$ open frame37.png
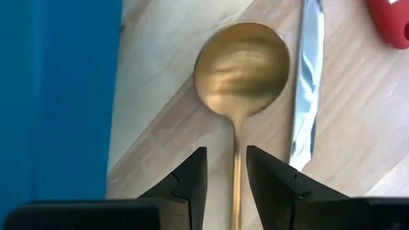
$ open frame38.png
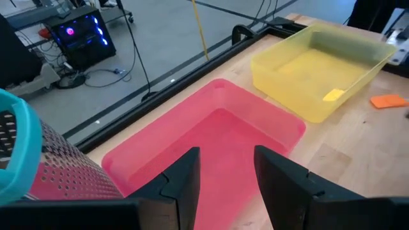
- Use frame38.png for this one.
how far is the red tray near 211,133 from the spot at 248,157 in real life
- About 83 millimeters
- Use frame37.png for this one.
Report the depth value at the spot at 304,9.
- About 113 millimeters
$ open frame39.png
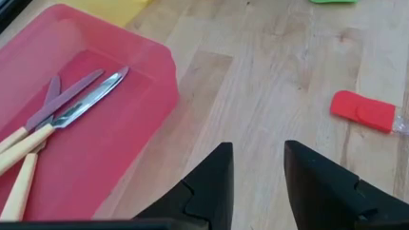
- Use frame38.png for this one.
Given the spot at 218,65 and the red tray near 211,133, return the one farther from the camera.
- The spot at 218,65
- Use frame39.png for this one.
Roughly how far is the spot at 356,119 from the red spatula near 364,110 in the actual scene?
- About 13 millimeters
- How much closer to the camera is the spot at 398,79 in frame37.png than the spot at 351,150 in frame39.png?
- 159 millimeters
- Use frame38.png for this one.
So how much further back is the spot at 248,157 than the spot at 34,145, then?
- About 197 millimeters
